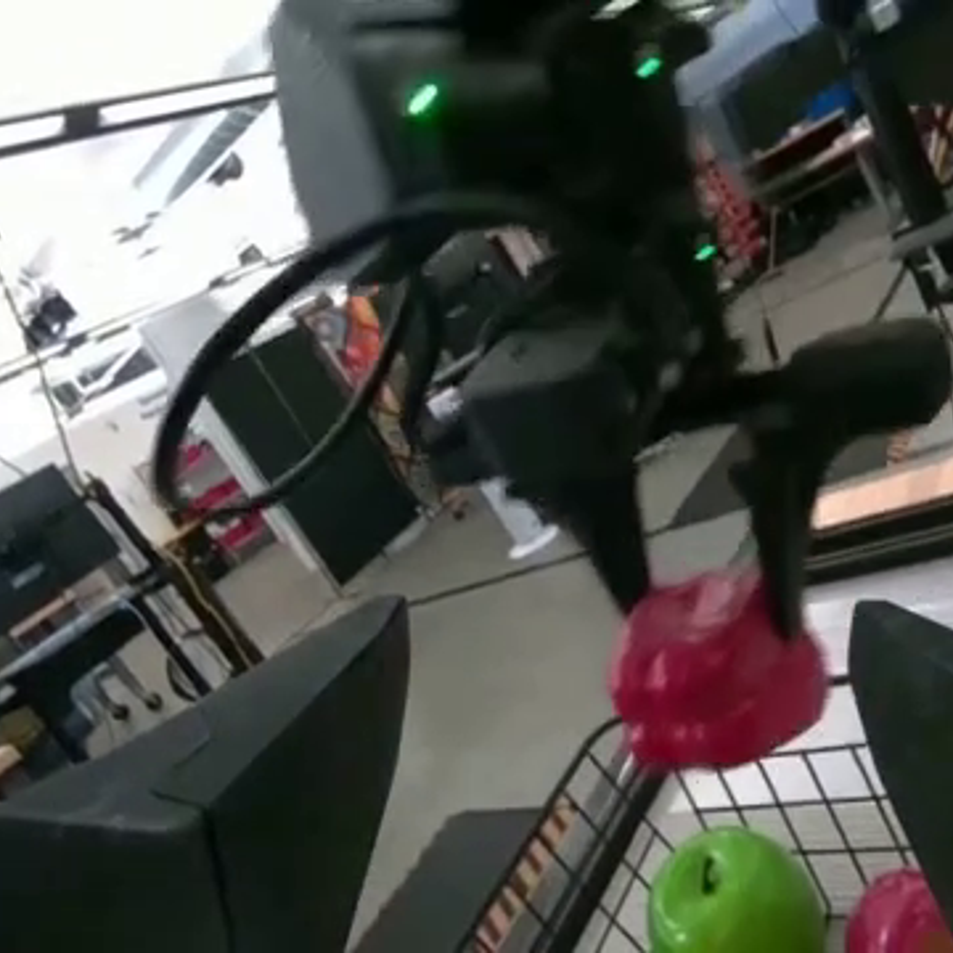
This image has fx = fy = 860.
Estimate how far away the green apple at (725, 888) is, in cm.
40.5
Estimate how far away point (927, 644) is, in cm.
9.0
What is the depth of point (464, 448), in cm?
32.6
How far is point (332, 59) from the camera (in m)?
0.232
